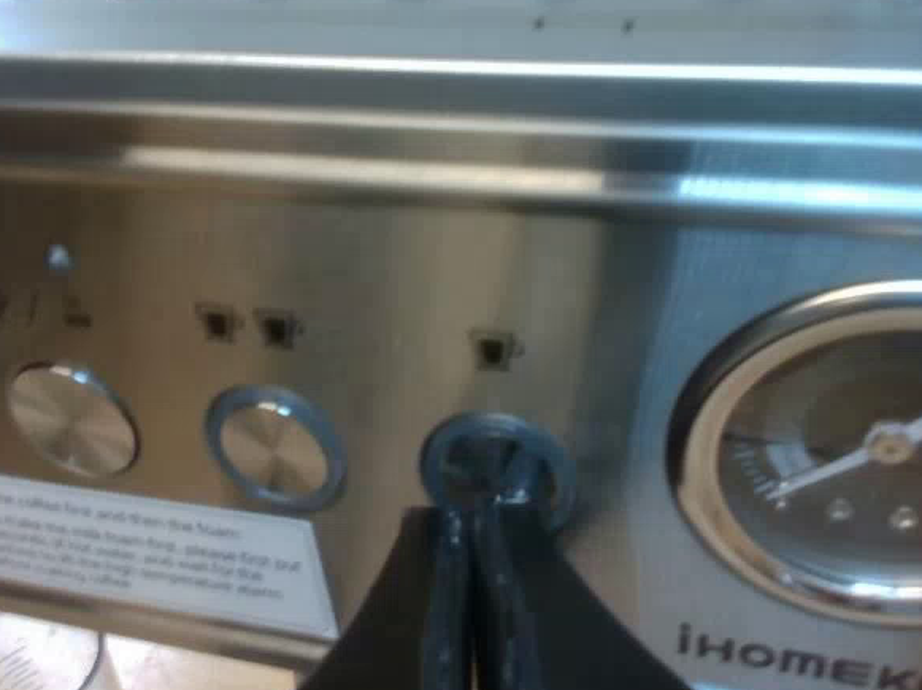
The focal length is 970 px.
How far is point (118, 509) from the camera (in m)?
0.142
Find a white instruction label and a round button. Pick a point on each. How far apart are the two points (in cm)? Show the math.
White instruction label: pixel (238, 567), depth ~ 14.3 cm
Round button: pixel (65, 411), depth ~ 13.3 cm
Gap across the image ~ 3.2 cm
Depth gap = 14.3 - 13.3 = 1.0 cm
Straight-line distance = sqrt(gap across the image**2 + depth gap**2) = sqrt(3.2**2 + 1.0**2) = 3.4 cm
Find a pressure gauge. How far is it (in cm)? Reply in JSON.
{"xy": [814, 427], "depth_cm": 10.6}
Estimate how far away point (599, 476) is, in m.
0.115
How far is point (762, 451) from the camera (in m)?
0.109
